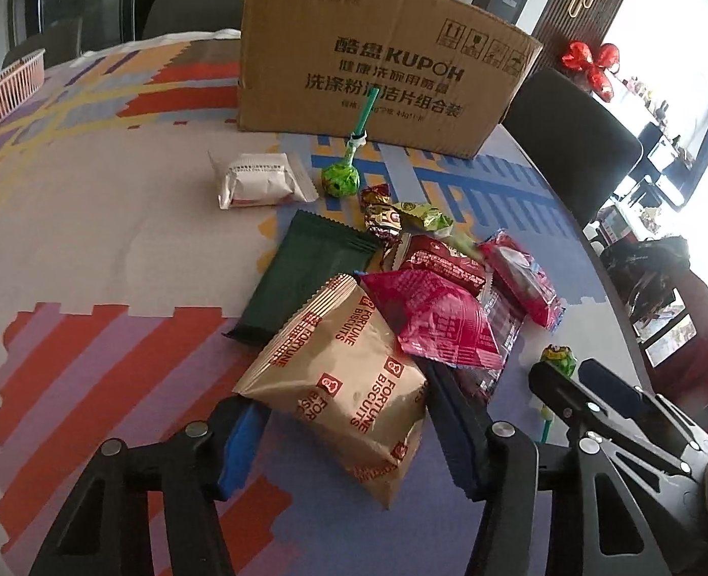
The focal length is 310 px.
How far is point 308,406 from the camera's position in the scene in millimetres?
89

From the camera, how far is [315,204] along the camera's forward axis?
0.649ft

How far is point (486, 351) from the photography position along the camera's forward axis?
0.131m

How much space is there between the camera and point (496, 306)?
178mm

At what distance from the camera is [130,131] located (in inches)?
8.02

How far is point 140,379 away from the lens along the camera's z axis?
11.6 centimetres

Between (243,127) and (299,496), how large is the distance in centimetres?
25.8

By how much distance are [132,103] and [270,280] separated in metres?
0.293

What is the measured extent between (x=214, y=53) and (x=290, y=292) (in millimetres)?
446

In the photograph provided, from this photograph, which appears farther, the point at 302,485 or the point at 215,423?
the point at 302,485

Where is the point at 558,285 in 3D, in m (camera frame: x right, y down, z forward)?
(0.172, -0.002, 0.221)

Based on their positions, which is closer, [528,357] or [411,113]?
[528,357]

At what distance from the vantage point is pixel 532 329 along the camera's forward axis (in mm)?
188

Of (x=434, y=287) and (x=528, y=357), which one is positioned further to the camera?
(x=528, y=357)

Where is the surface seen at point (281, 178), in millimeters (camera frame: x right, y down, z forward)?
(-43, -66, 174)

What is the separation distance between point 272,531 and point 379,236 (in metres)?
0.162

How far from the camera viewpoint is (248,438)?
80 mm
